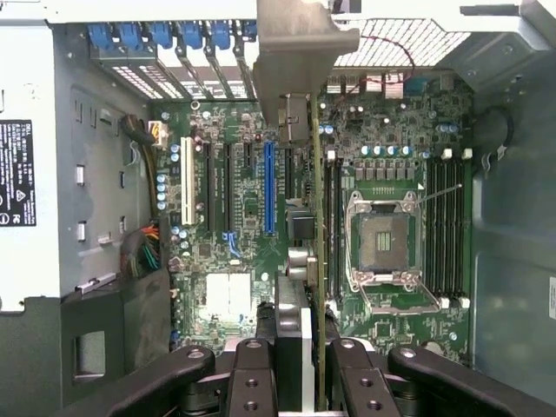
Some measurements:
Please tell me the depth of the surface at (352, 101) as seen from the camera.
0.341 metres
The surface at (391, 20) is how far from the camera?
0.215 metres
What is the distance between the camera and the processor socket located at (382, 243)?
0.348 metres
